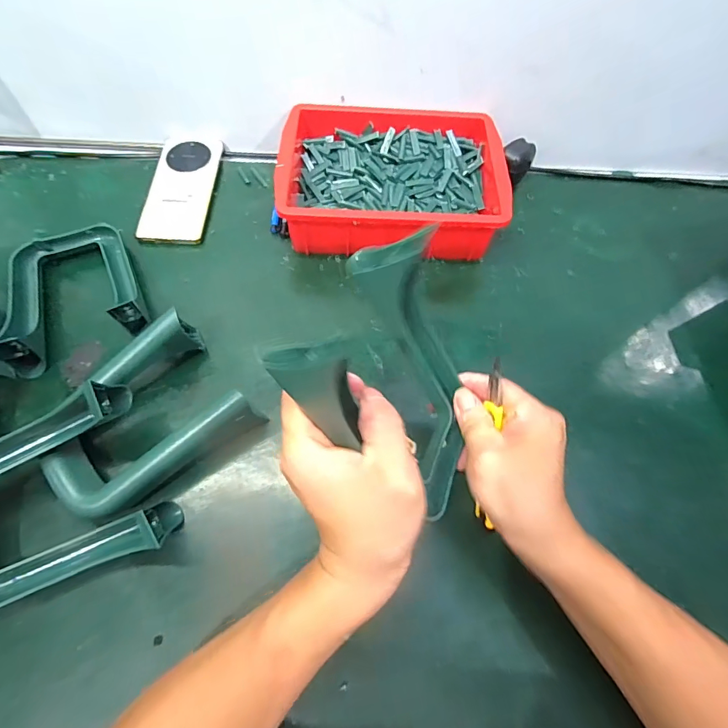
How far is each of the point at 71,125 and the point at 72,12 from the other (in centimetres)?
12.7

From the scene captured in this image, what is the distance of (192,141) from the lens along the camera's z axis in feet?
1.697

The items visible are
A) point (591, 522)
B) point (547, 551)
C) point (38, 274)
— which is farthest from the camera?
point (38, 274)

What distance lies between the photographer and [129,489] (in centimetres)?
32.6

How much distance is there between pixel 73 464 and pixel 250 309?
21.0 cm

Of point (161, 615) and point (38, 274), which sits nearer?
point (161, 615)

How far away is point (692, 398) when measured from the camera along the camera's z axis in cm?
41.7

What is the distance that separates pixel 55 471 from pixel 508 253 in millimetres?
494

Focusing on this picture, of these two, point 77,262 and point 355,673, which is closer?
point 355,673

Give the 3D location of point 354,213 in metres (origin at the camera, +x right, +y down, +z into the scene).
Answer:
(-0.010, -0.159, 0.424)

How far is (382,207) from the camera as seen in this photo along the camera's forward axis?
48.4 cm

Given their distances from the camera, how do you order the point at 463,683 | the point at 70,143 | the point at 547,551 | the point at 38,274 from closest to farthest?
1. the point at 547,551
2. the point at 463,683
3. the point at 38,274
4. the point at 70,143

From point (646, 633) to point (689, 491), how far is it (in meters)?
0.184

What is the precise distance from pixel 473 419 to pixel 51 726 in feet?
1.168

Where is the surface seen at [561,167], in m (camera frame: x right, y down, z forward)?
(0.268, -0.268, 0.547)

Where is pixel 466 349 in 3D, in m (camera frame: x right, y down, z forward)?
(0.107, -0.017, 0.434)

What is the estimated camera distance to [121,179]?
51.1 cm

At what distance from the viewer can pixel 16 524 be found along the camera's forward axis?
0.349 metres

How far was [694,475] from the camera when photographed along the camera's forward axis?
0.386 m

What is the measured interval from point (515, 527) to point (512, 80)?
19.79 inches

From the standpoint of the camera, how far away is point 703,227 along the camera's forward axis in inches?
20.59

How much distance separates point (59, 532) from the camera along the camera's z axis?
0.351m

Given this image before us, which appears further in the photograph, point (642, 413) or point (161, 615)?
point (642, 413)
